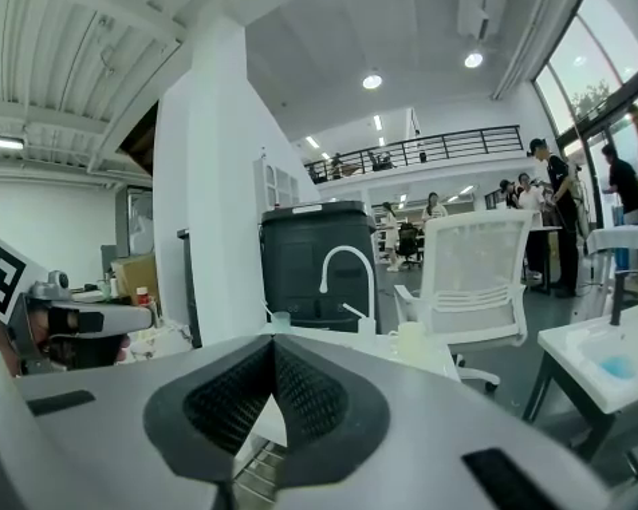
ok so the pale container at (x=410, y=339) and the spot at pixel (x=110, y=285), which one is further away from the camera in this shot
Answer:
the spot at pixel (x=110, y=285)
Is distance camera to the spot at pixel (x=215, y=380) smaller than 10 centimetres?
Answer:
yes
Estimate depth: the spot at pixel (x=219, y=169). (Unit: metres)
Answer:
0.67 metres
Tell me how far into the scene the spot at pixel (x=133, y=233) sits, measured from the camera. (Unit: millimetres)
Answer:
1619 millimetres
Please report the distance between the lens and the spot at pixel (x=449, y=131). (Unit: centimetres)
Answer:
489 centimetres
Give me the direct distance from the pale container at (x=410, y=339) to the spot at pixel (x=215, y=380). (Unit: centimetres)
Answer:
67 centimetres
